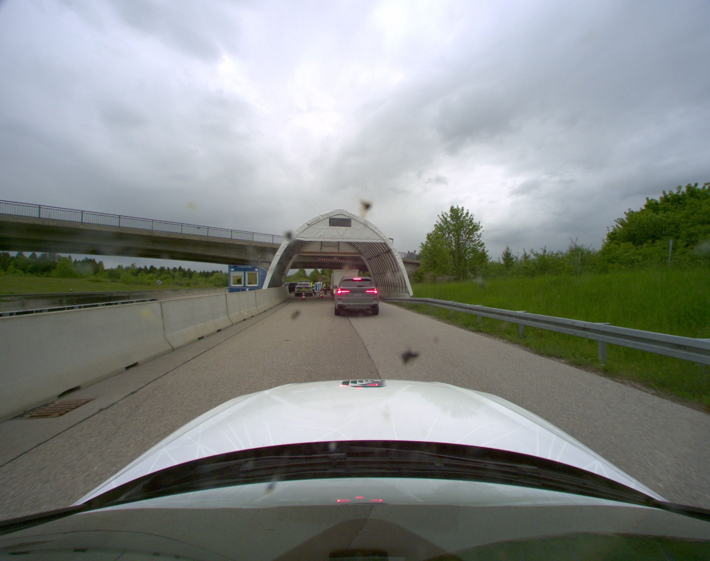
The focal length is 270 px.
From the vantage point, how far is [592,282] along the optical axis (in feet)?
28.8

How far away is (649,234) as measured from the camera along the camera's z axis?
1510 centimetres

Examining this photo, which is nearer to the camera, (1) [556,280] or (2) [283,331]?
(2) [283,331]

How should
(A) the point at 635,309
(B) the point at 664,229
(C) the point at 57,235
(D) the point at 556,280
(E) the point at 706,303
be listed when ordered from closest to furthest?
(E) the point at 706,303 < (A) the point at 635,309 < (D) the point at 556,280 < (B) the point at 664,229 < (C) the point at 57,235

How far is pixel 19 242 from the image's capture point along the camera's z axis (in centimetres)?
2650

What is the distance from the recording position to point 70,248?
29135 millimetres

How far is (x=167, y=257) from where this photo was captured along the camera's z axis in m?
37.7

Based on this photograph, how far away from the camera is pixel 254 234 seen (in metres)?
33.2

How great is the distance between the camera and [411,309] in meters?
14.2

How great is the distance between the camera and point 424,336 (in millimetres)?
7231

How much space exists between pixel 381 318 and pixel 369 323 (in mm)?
1441

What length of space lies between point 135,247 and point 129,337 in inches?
1217

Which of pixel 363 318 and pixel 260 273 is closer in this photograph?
pixel 363 318

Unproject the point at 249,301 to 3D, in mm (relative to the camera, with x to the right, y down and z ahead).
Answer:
(-5024, 1007, 12041)

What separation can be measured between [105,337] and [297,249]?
22.7 meters

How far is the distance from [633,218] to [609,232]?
66.8 inches

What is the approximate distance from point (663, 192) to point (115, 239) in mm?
44894

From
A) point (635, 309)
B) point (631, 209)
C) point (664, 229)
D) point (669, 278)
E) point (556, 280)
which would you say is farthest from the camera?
point (631, 209)

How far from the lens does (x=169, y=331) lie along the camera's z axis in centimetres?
624

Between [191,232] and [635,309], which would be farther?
[191,232]

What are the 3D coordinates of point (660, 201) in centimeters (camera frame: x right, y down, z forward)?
(1858, -471, 1645)

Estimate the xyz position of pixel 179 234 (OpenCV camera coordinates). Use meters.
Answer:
(-20.85, -5.11, 30.76)

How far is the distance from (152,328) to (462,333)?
761 cm
